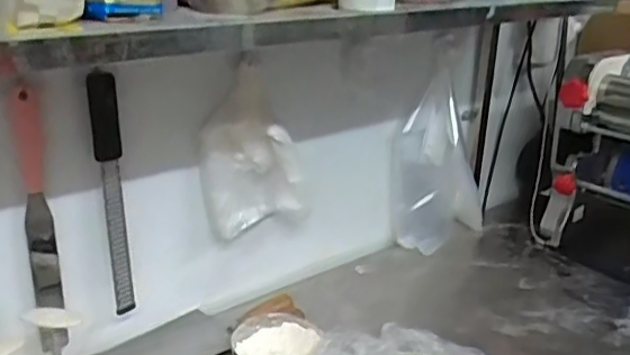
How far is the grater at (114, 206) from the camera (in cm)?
78.3
